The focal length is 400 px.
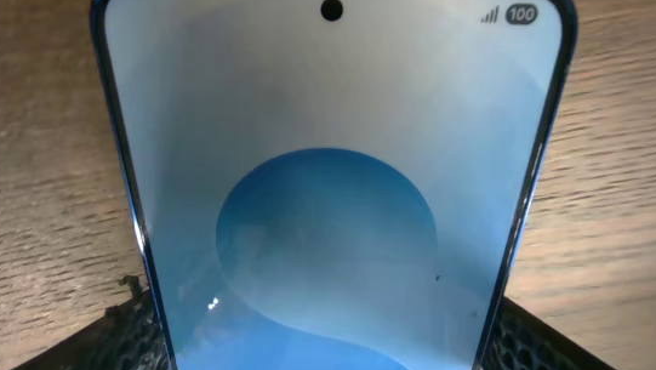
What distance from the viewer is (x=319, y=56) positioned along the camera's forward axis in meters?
0.063

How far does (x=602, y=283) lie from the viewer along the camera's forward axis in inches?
4.87

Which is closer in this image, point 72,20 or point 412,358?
point 72,20

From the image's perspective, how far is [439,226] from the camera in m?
0.076

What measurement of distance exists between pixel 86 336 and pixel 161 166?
0.032 m

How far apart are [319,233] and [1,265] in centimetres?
7.7

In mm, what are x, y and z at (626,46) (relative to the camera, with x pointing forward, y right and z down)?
(86, 67, -31)

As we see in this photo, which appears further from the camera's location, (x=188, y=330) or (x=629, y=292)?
(x=629, y=292)

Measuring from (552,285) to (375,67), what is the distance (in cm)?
9.8

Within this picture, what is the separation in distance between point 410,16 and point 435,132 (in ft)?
0.065

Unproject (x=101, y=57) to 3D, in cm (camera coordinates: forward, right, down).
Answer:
(6.4, -3.7, -2.1)

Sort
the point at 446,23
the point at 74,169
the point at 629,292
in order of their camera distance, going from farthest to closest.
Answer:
the point at 629,292 → the point at 74,169 → the point at 446,23

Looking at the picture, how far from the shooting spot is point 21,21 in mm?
69

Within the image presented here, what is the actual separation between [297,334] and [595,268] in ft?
0.312

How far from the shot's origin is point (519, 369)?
7.8 cm

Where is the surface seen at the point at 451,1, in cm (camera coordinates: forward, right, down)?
(5.9, 1.9, -2.8)

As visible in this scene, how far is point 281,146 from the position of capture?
0.070 metres

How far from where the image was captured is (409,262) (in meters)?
0.080

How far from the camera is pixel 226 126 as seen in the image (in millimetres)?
68

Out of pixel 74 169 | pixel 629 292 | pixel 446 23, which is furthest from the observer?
pixel 629 292

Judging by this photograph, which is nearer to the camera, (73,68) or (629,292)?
(73,68)

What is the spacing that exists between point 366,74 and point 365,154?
1.4cm

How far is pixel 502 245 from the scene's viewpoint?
78mm
